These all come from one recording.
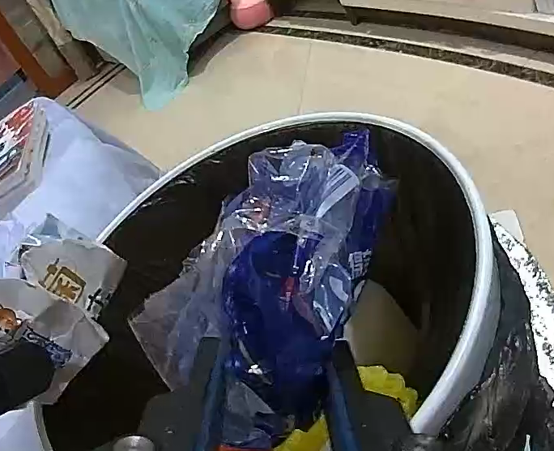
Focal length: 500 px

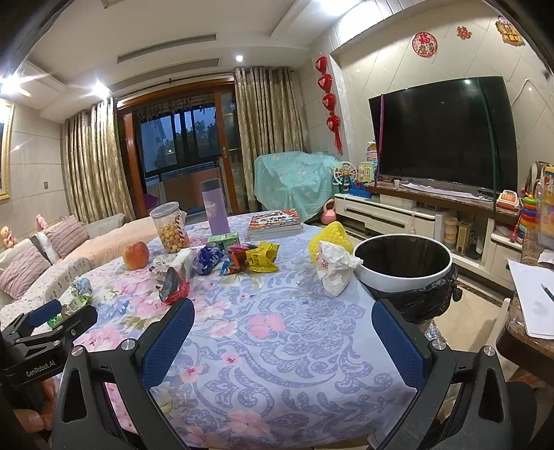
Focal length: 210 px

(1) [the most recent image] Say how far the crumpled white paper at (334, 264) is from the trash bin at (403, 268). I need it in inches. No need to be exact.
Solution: 10 inches
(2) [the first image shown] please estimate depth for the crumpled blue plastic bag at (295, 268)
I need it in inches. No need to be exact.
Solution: 4 inches
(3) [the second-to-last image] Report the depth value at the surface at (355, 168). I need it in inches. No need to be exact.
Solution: 6 inches
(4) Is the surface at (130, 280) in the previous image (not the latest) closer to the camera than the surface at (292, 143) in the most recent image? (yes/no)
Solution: yes
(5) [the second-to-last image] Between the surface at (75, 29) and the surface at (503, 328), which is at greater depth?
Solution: the surface at (75, 29)
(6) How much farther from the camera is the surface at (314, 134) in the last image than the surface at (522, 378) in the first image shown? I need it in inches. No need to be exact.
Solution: 103 inches
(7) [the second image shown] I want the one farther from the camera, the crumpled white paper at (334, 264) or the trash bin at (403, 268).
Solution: the trash bin
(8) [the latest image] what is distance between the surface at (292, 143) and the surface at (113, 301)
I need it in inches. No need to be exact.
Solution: 118 inches
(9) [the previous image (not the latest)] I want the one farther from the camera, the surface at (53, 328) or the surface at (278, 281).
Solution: the surface at (53, 328)
